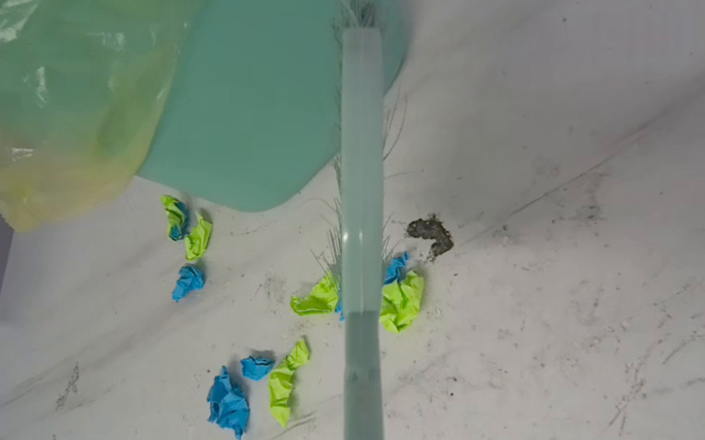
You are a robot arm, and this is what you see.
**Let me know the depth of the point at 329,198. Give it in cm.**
The depth is 34.4 centimetres.

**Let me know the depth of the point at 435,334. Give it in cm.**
The depth is 27.7 centimetres.

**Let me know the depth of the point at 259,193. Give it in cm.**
The depth is 33.3 centimetres.

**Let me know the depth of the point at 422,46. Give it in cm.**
The depth is 33.7 centimetres.

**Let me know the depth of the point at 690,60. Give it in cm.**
The depth is 24.8 centimetres.

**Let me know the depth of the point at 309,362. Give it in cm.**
The depth is 31.8 centimetres.

